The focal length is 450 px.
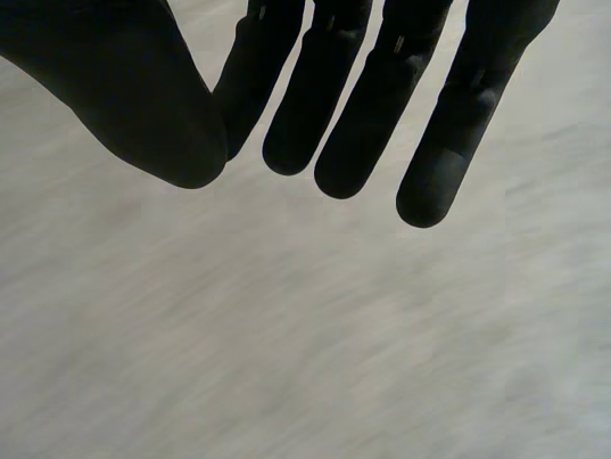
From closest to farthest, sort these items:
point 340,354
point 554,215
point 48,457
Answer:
point 48,457 < point 340,354 < point 554,215

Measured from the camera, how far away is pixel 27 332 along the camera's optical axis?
1.459 feet

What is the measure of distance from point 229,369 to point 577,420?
46.3 cm

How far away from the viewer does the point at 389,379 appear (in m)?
0.544

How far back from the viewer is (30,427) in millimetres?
434

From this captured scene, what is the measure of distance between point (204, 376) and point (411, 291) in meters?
0.269

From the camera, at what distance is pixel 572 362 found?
0.621 metres

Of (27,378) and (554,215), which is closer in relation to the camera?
(27,378)

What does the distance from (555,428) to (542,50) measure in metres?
0.537

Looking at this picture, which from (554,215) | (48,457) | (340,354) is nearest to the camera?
(48,457)

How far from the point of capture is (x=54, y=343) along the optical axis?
45.0 cm

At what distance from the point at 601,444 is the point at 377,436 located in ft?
1.042

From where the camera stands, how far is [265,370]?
19.90 inches

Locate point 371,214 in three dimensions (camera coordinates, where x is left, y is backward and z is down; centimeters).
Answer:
(-8.3, -57.2, -1.9)

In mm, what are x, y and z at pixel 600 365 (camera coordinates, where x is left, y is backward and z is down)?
(-400, -633, 184)

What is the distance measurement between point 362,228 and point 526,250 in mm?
241

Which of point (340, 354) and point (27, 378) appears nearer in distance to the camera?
point (27, 378)

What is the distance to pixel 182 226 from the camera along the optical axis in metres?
0.505

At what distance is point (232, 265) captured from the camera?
51.4 centimetres

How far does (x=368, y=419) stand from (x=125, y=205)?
0.369 meters

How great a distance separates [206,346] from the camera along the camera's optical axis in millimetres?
492

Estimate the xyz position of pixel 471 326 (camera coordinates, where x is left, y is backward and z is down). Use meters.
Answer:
(-0.211, -0.587, 0.123)

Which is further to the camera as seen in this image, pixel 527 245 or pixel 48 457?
pixel 527 245
